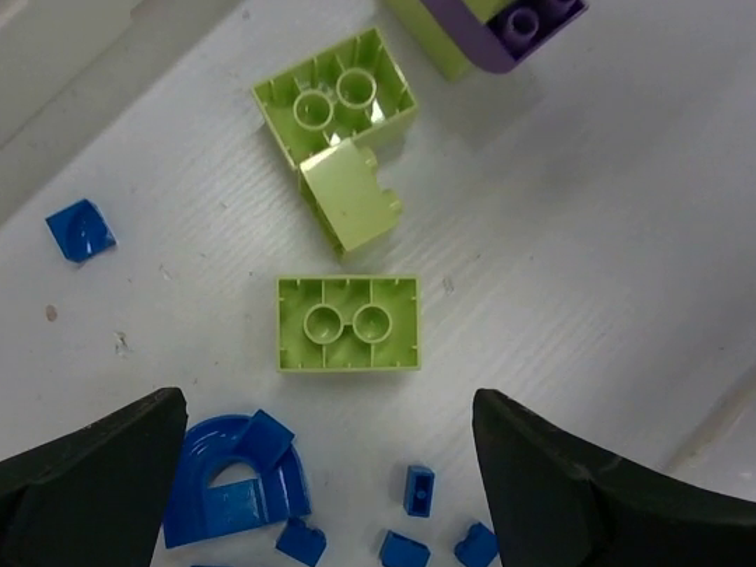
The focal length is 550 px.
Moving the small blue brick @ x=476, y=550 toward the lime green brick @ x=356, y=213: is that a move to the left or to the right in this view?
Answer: left
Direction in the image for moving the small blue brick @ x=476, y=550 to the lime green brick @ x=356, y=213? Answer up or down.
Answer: up
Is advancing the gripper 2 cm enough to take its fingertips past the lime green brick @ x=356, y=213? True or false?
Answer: false
